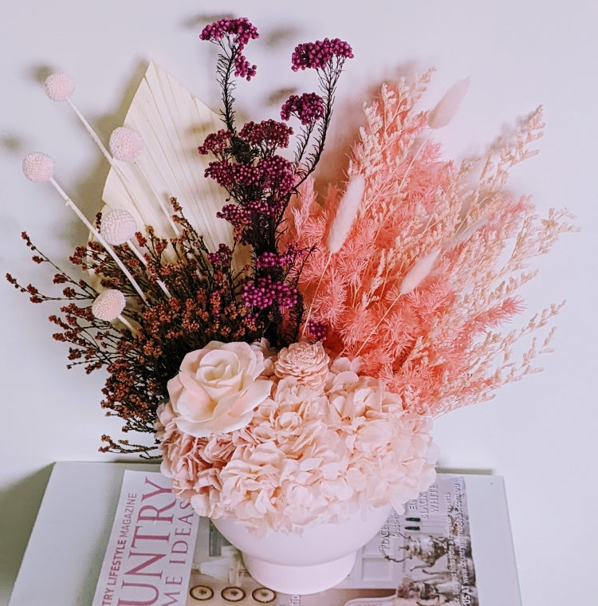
**Question:** Tell me the distance from the viewpoint to the white craspedia ball located at (118, 226).
**Answer:** 0.659 meters

**Question:** Tell me the distance from the viewpoint to the dried flower arrangement.
**Answer:** 0.727 meters

**Question:** Tell me the distance from the viewpoint to the white palm leaf fan.
**Answer:** 0.732 meters

**Question:** Tell me the distance from the viewpoint to the white ceramic footed vase.
**Answer:** 0.721 meters

**Question:** Do you know how wide the dried flower arrangement is?
**Answer:** 0.387 meters

**Question:** What's the minimum gripper opening that fits around the white craspedia ball located at (118, 226)?
**Answer:** 0.025 meters

